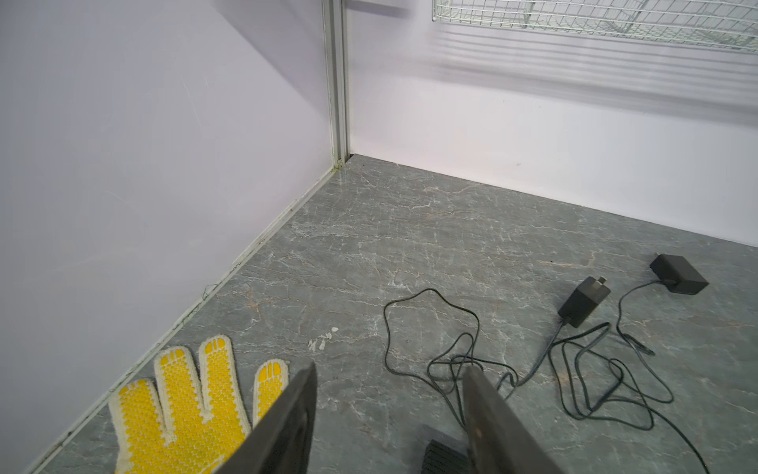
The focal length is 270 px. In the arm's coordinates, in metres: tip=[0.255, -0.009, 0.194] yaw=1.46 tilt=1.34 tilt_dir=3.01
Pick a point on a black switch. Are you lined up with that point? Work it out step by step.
Black switch: pixel (443, 457)
Where the gripper would land, going straight down: below the picture
Offset right in the picture ≈ 0.061 m
Offset up in the picture ≈ 0.015 m
Picture right, in the arm's axes = (cos(yaw), sin(yaw)) = (cos(1.46), sin(1.46)) = (0.111, 0.994)
Picture up, in the arm's axes = (-sin(yaw), cos(yaw)) = (-0.994, 0.111)
Move = offset right · picture right + offset up · picture up = 0.061 · (0.111, 0.994) + 0.015 · (-0.994, 0.111) = (-0.008, 0.062) m
New position = tip + move = (0.255, -0.009) + (-0.008, 0.062) = (0.247, 0.053) m
Length of the move = √((-0.008)² + 0.062²) = 0.063 m
Lined up (within 0.02 m)? 0.063 ≥ 0.02, so no
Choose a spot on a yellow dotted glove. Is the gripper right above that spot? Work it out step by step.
Yellow dotted glove: pixel (185, 407)
Where the gripper would land, going straight down: below the picture
Offset right in the picture ≈ -0.165 m
Offset up in the picture ≈ 0.054 m
Picture right, in the arm's axes = (cos(yaw), sin(yaw)) = (cos(1.46), sin(1.46)) = (0.111, 0.994)
Picture up, in the arm's axes = (-sin(yaw), cos(yaw)) = (-0.994, 0.111)
Move = offset right · picture right + offset up · picture up = -0.165 · (0.111, 0.994) + 0.054 · (-0.994, 0.111) = (-0.072, -0.158) m
New position = tip + move = (0.255, -0.009) + (-0.072, -0.158) = (0.183, -0.167) m
Length of the move = √((-0.072)² + (-0.158)²) = 0.174 m
Lined up (within 0.02 m)? 0.174 ≥ 0.02, so no
